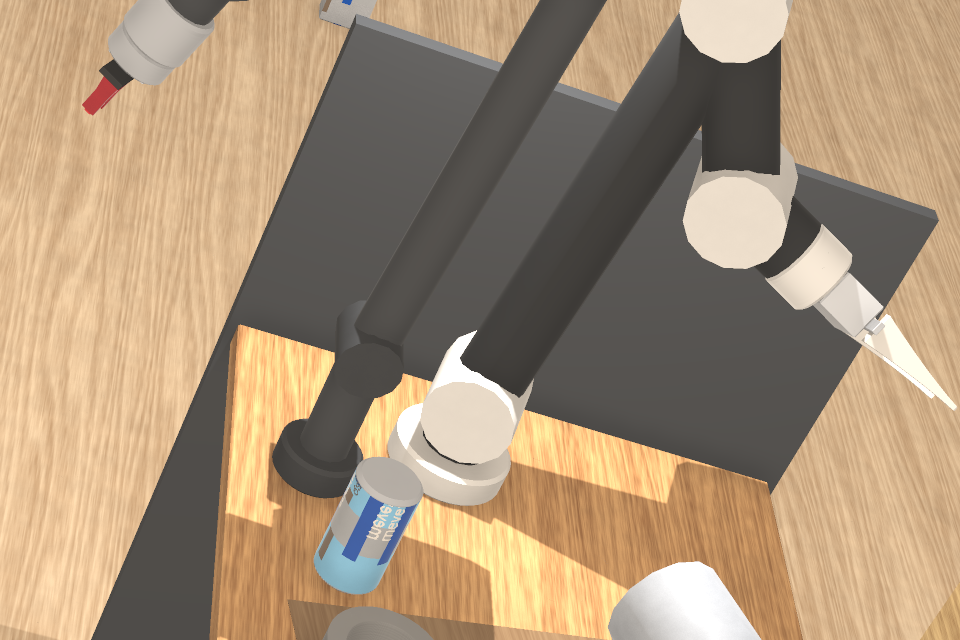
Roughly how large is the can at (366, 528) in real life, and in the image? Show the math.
True size ~ 13.4 cm
Edge pixels: (336, 589), (399, 462)
Size in pixels = sqrt((399 - 336)**2 + (589 - 462)**2) = 142 px
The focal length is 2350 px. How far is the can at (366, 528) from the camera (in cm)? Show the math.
Distance from the camera = focal length * true size / size in pixels = 2350 * 13.4 / 142 = 221.8 cm
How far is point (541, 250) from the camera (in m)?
2.24
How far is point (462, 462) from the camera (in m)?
2.34
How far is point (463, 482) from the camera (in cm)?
234.5
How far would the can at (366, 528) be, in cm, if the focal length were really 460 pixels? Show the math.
Distance from the camera = focal length * true size / size in pixels = 460 * 13.4 / 142 = 43.4 cm
